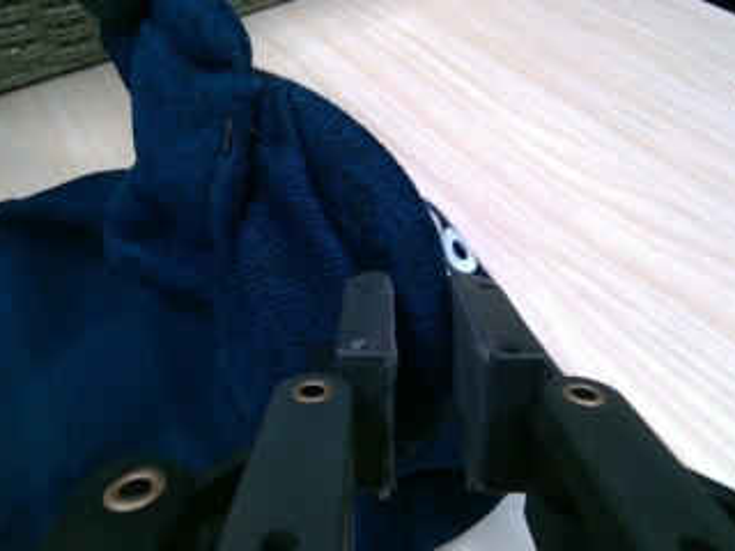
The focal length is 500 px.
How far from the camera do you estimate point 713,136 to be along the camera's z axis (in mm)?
294

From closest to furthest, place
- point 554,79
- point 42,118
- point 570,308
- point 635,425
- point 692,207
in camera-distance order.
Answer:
point 635,425, point 570,308, point 692,207, point 42,118, point 554,79

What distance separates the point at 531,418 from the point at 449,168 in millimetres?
216

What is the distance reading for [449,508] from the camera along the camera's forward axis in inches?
6.55

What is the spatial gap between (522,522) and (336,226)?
0.432 ft

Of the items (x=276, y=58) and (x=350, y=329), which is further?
(x=276, y=58)

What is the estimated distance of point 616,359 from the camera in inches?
8.13

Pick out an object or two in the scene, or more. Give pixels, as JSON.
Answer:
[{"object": "towel", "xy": [228, 251]}]

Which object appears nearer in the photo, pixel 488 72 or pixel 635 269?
pixel 635 269

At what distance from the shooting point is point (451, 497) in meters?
0.168

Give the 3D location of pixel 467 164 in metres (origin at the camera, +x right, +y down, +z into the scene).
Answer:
(0.055, -0.061, 0.272)

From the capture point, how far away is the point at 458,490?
0.554 feet

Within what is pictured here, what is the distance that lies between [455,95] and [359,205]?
0.241 m

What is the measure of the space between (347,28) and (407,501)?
31.5 centimetres

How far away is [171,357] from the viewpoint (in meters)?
0.196

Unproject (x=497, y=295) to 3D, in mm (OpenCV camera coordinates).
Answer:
(23, 4, 90)

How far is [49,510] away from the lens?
167 millimetres

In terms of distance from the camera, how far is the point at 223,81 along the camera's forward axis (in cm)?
10.7
